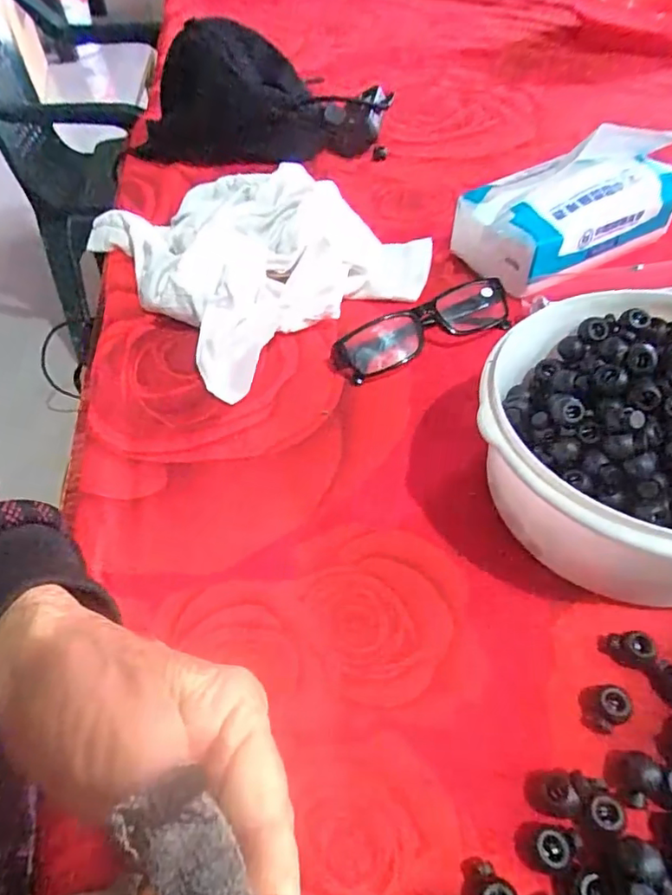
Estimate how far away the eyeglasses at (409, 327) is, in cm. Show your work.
Opposite edges: (331, 365), (507, 299)
Real size ≈ 13.5 cm
Apparent size = √((507 - 331)² + (365 - 299)²) = 188 px
Focal length ≈ 560 px
Distance = focal length · real size / apparent size = 560 · 13.5 / 188 = 40.2 cm
